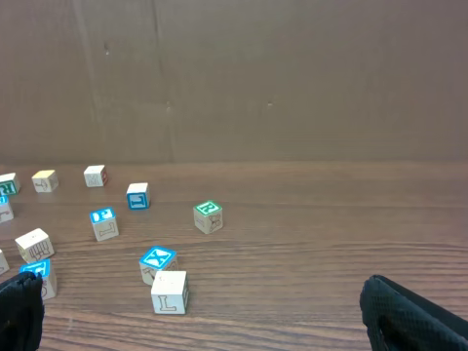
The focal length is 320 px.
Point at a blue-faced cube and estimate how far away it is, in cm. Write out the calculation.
Location: (158, 259)
Edge pixels: (140, 272), (175, 252)
Size in pixels = sqrt((175 - 140)^2 + (272 - 252)^2) = 40 px
Actual size ≈ 4.2 cm
Distance from the camera = focal length * actual size / size in pixels = 320 * 4.2 / 40 = 33.6 cm
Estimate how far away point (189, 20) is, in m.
0.538
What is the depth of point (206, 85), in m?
0.580
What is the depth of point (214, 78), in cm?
57.3
